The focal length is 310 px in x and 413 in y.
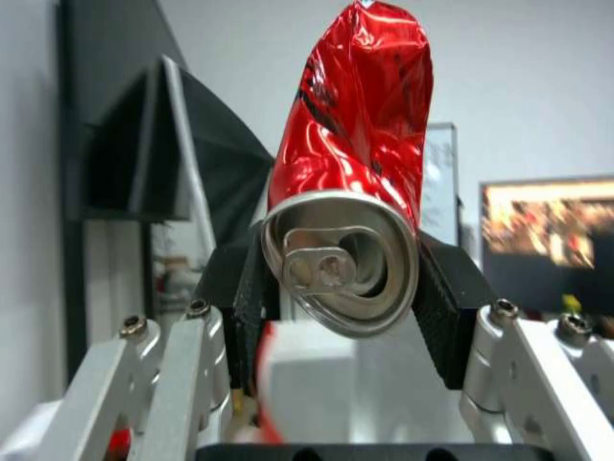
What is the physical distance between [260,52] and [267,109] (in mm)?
379

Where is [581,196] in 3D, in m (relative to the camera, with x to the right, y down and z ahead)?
(0.931, -0.086, 1.037)

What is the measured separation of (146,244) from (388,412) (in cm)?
113.8

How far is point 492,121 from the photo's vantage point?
2.693 m

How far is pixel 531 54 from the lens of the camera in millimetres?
2661

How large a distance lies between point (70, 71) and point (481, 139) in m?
2.911

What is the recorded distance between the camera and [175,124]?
48.37 inches

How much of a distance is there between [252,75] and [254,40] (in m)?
0.234

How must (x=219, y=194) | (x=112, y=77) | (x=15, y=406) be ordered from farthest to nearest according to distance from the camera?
(x=219, y=194) > (x=112, y=77) > (x=15, y=406)

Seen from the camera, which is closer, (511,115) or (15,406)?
(15,406)

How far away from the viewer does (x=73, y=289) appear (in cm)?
73.0

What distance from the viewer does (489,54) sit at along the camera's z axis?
268.1cm

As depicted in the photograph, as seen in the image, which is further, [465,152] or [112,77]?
[465,152]

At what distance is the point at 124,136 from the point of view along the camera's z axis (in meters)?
0.823

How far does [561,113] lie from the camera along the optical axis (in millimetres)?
2656

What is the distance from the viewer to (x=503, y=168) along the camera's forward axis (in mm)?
2697

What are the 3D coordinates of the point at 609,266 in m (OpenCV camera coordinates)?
(0.989, 0.088, 1.000)
